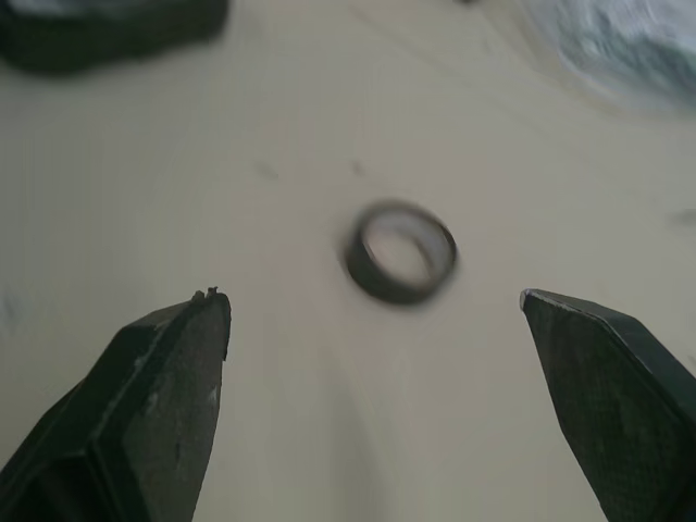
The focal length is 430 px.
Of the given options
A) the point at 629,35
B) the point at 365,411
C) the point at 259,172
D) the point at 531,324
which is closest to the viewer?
the point at 531,324

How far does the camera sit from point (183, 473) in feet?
0.22

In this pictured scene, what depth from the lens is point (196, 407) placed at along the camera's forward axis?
7.4 centimetres

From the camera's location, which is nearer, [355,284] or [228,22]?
[355,284]

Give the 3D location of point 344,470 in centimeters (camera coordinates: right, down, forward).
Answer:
(-0.2, 7.0, 14.3)

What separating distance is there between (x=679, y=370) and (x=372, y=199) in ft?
0.57

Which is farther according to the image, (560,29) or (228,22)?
(560,29)

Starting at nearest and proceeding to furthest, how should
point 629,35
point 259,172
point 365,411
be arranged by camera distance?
point 365,411 < point 259,172 < point 629,35

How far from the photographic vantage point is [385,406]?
0.16 m

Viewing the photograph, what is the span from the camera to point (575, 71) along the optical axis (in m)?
0.36

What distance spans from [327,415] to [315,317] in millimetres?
40

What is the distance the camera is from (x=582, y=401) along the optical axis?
7.6cm

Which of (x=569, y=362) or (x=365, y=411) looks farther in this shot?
(x=365, y=411)

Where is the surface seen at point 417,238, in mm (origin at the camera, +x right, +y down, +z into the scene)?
(32, -11, 204)

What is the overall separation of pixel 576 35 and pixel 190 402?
1.438 feet

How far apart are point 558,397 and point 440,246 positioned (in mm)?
124

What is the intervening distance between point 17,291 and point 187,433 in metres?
0.12

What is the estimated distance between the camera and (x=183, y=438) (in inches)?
2.68

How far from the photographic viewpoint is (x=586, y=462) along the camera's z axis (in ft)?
0.24

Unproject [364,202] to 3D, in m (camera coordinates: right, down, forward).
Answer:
(0.008, -0.030, 0.221)

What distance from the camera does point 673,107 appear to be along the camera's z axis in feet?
1.20

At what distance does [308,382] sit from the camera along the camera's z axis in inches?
6.24
